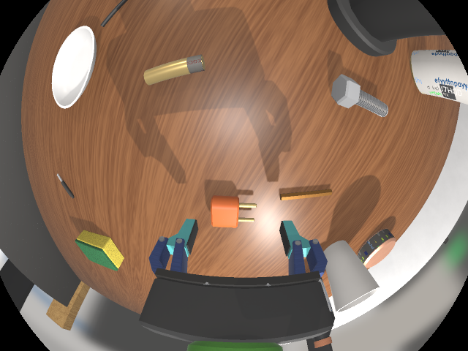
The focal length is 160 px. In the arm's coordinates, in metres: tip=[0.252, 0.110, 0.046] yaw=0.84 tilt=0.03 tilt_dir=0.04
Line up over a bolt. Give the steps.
Bolt: pixel (350, 96)
Spot straight below the gripper: (238, 205)
Gap right in the picture ≈ 0.088 m
Gap up in the picture ≈ 0.116 m
Picture right, in the arm's axes = (cos(yaw), sin(yaw)) = (cos(0.84), sin(0.84)) = (0.667, 0.745)
Picture up, in the arm's axes = (-sin(yaw), cos(yaw)) = (-0.745, 0.667)
Move = gap right × picture right + gap up × picture up = 0.088 × (0.667, 0.745) + 0.116 × (-0.745, 0.667) = (-0.028, 0.143) m
Goal = tip + move = (0.252, 0.110) + (-0.028, 0.143) = (0.224, 0.253) m
Length of the move = √((-0.028)² + 0.143²) = 0.146 m
Already lined up (within 0.02 m)? 0.146 ≥ 0.02, so no
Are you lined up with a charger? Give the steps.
Charger: pixel (227, 211)
Spot straight below the gripper: (238, 205)
Gap right in the picture ≈ -0.011 m
Gap up in the picture ≈ 0.006 m (measured parallel to the ground, though from here the point appears below the landing spot)
Picture right, in the arm's axes = (cos(yaw), sin(yaw)) = (cos(0.84), sin(0.84)) = (0.667, 0.745)
Picture up, in the arm's axes = (-sin(yaw), cos(yaw)) = (-0.745, 0.667)
Move = gap right × picture right + gap up × picture up = -0.011 × (0.667, 0.745) + 0.006 × (-0.745, 0.667) = (-0.012, -0.004) m
Goal = tip + move = (0.252, 0.110) + (-0.012, -0.004) = (0.240, 0.106) m
Length of the move = √((-0.012)² + (-0.004)²) = 0.013 m
Lined up (within 0.02 m)? 0.013 < 0.02, so yes
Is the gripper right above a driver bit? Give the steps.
Driver bit: pixel (306, 194)
Spot straight below the gripper: (238, 205)
Gap right in the picture ≈ 0.070 m
Gap up in the picture ≈ 0.015 m
Picture right, in the arm's axes = (cos(yaw), sin(yaw)) = (cos(0.84), sin(0.84)) = (0.667, 0.745)
Picture up, in the arm's axes = (-sin(yaw), cos(yaw)) = (-0.745, 0.667)
Move = gap right × picture right + gap up × picture up = 0.070 × (0.667, 0.745) + 0.015 × (-0.745, 0.667) = (0.036, 0.062) m
Goal = tip + move = (0.252, 0.110) + (0.036, 0.062) = (0.288, 0.172) m
Length of the move = √(0.036² + 0.062²) = 0.072 m
Lined up (within 0.02 m)? 0.072 ≥ 0.02, so no
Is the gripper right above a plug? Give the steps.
Plug: pixel (66, 186)
Spot straight below the gripper: (238, 205)
Gap right in the picture ≈ -0.288 m
Gap up in the picture ≈ 0.016 m
Picture right, in the arm's axes = (cos(yaw), sin(yaw)) = (cos(0.84), sin(0.84)) = (0.667, 0.745)
Picture up, in the arm's axes = (-sin(yaw), cos(yaw)) = (-0.745, 0.667)
Move = gap right × picture right + gap up × picture up = -0.288 × (0.667, 0.745) + 0.016 × (-0.745, 0.667) = (-0.204, -0.204) m
Goal = tip + move = (0.252, 0.110) + (-0.204, -0.204) = (0.048, -0.094) m
Length of the move = √((-0.204)² + (-0.204)²) = 0.288 m
Lined up (within 0.02 m)? 0.288 ≥ 0.02, so no
